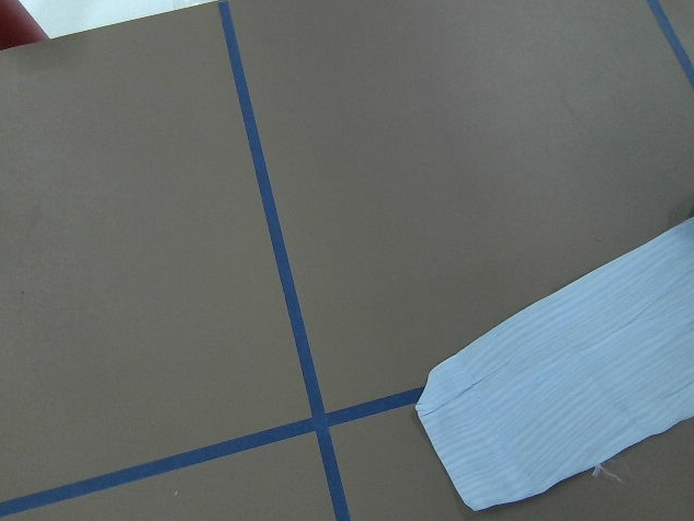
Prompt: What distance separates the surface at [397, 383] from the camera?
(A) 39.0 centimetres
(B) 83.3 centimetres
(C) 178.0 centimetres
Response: A

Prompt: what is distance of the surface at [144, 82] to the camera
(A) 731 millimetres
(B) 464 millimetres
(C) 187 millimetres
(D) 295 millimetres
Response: B

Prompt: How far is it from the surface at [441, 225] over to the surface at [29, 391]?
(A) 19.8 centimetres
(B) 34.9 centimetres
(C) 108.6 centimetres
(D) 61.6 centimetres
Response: B

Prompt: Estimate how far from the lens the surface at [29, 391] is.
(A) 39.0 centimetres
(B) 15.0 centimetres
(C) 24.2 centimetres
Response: A

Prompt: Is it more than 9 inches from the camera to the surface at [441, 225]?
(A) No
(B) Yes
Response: B

